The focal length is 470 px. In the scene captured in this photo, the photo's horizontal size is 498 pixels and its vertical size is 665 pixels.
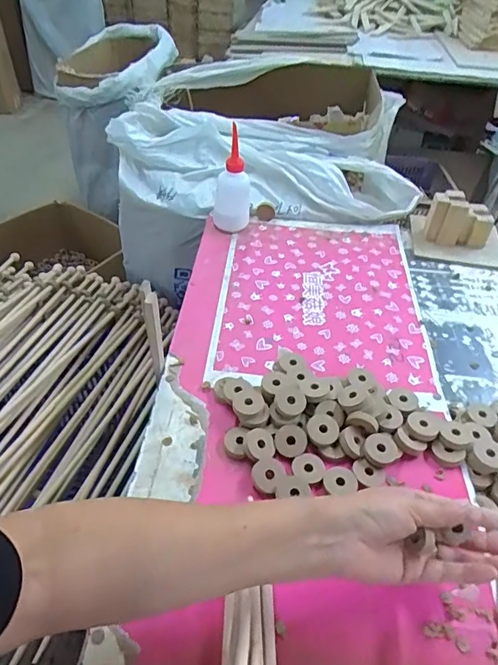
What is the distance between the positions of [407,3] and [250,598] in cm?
227.2

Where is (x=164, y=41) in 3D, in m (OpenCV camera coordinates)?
(-0.258, -0.890, 1.443)

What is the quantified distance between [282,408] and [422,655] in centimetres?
25.1

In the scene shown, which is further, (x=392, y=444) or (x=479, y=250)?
(x=479, y=250)

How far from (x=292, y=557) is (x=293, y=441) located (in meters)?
0.167

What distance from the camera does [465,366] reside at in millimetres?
628

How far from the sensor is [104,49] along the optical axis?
1.465m

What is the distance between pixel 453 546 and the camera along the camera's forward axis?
1.333 ft

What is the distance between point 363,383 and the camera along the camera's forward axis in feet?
1.838

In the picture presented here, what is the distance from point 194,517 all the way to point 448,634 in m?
0.247

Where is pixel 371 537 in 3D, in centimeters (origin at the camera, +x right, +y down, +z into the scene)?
(9.6, 15.9, 36.7)

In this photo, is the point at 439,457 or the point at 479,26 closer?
the point at 439,457

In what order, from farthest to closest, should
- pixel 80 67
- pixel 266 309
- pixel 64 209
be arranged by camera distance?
1. pixel 80 67
2. pixel 64 209
3. pixel 266 309

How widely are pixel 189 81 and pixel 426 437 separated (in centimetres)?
89.7

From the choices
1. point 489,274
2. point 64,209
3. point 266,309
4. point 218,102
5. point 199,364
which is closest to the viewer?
point 199,364

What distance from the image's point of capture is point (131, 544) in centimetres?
32.0

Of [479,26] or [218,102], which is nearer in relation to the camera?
[218,102]

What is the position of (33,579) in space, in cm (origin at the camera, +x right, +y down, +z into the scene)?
(-13.5, 15.4, 29.4)

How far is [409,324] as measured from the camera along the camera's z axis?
2.222 ft

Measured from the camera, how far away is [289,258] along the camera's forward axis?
777mm

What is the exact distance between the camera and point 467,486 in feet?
1.629

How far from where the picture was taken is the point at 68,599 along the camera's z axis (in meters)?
0.304

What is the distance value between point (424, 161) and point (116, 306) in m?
1.458
